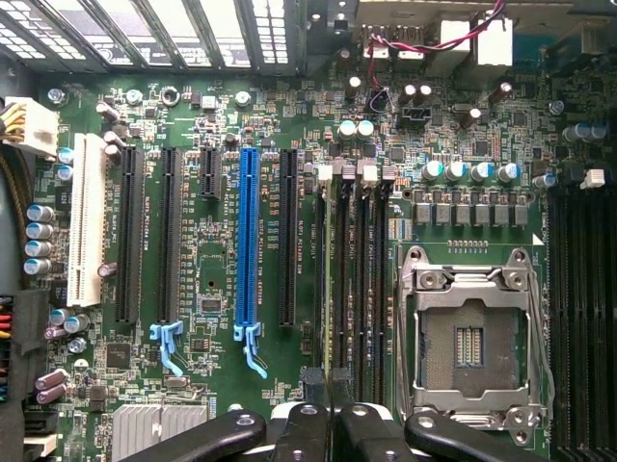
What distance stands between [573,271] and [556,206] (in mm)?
36

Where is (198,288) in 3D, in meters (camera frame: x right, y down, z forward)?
(-0.058, 0.028, 0.200)

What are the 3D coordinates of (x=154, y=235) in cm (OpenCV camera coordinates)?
(-8.1, 0.0, 20.1)

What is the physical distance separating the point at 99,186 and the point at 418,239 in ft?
0.556

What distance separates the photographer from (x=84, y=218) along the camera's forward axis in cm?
18.8

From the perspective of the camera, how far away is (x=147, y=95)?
20.5cm

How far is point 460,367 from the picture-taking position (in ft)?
0.645

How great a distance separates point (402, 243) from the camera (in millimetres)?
202

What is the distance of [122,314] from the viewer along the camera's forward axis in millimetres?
190

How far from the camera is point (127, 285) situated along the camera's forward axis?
0.192 m

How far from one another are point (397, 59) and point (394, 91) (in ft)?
0.056

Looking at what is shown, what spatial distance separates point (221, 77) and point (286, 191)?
0.241 ft

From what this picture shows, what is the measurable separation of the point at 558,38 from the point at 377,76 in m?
0.095

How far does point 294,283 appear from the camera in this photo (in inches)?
7.76

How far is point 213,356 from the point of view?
19.8cm

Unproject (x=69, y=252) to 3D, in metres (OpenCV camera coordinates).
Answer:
(-0.117, 0.008, 0.185)

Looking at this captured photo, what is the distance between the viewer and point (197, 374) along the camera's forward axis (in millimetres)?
197

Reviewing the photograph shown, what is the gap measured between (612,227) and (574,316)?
53 mm
